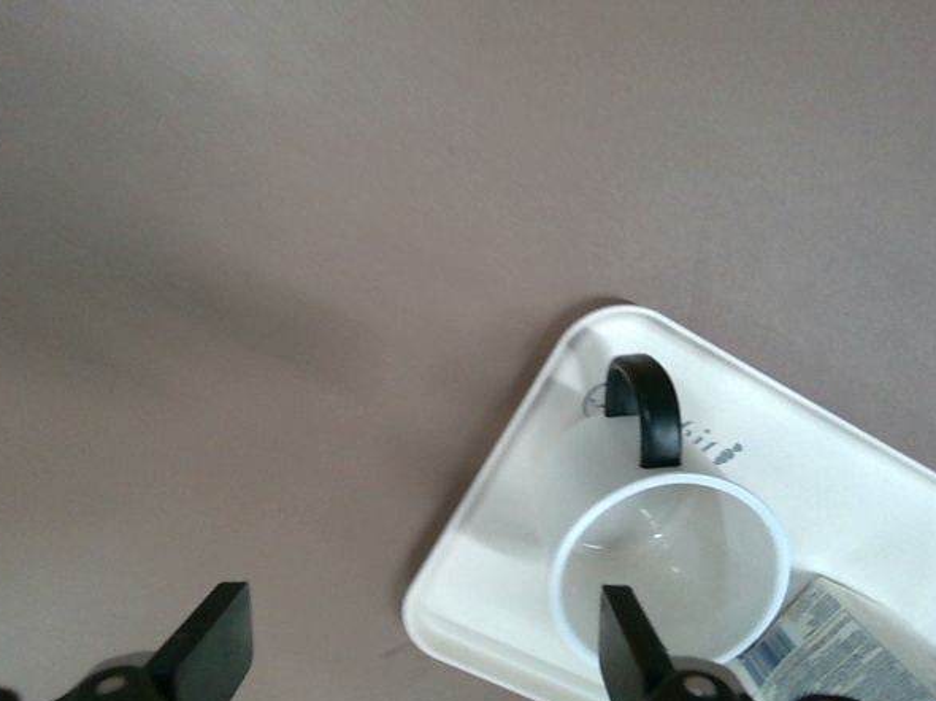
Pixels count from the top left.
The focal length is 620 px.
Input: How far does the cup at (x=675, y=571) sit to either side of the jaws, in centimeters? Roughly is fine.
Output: From here, 11 centimeters to the right.
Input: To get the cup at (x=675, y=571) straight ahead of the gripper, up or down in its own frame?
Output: Move the gripper down.
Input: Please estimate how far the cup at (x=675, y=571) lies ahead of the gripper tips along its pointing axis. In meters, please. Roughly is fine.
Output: Something like 0.13 meters.
